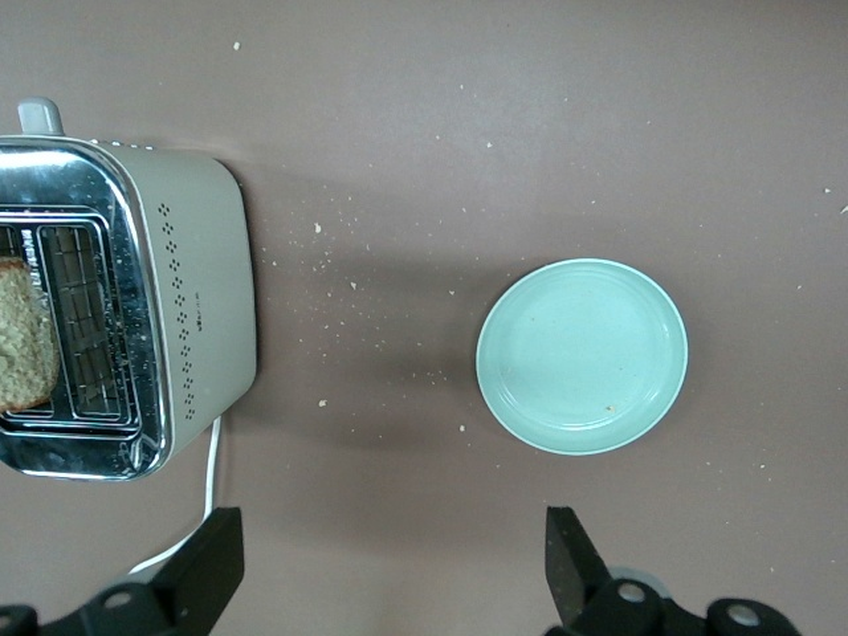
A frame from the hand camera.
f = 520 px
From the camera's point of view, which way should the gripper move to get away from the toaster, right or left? Right.
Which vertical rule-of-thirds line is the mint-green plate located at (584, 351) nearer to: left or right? Right.
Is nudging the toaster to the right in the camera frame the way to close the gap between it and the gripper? Yes.
